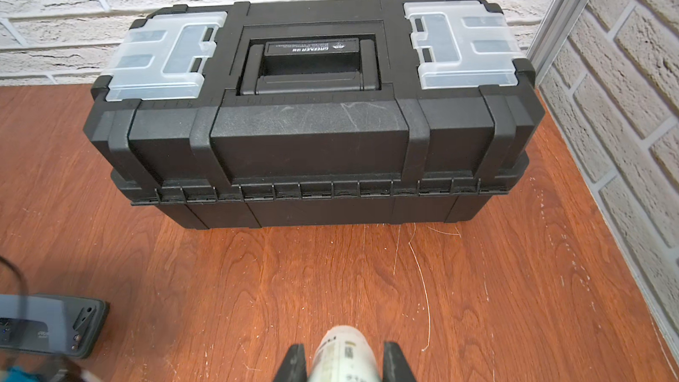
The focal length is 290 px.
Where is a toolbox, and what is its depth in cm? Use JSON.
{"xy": [331, 111], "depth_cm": 23.6}
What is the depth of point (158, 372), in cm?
30.1
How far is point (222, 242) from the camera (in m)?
0.372
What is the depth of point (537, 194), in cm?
39.1
